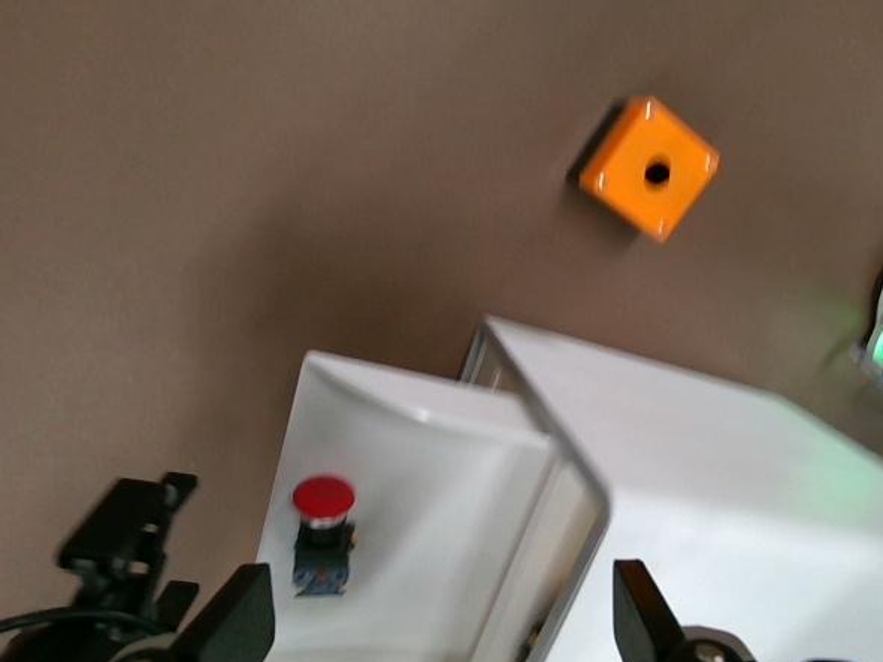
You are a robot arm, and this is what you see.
[request] Check whether the red cap sits less than 10 centimetres away from the jaw tips. (yes/no)
[reply] no
